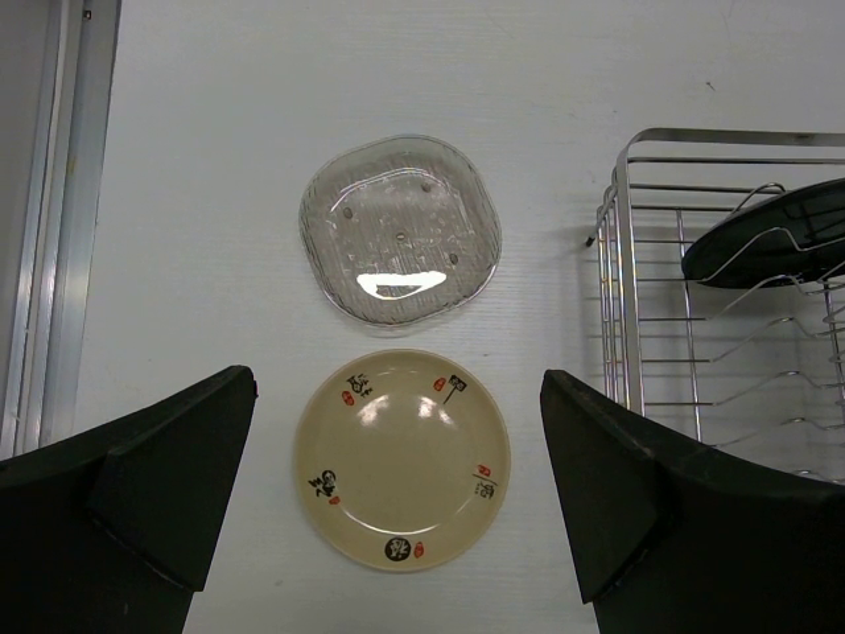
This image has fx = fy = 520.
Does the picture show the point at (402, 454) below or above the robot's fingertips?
In the picture, the point at (402, 454) is below the robot's fingertips.
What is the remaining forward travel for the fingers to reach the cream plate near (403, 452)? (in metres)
Counting only the direction the gripper points, the cream plate near (403, 452) is ahead of the jaw tips by 0.082 metres.
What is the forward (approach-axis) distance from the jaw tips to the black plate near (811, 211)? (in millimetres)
For the fingertips to be even with the black plate near (811, 211), the arm must advance 158 millimetres.
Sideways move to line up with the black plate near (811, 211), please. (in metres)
The arm's lateral step to align the jaws with the black plate near (811, 211) is 0.236 metres to the right.
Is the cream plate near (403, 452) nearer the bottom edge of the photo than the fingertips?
Yes.
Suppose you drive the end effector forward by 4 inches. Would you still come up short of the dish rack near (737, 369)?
yes
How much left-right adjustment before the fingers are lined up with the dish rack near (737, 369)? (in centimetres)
In the left-right direction, the dish rack near (737, 369) is displaced from the claw by 25.5 centimetres to the right.
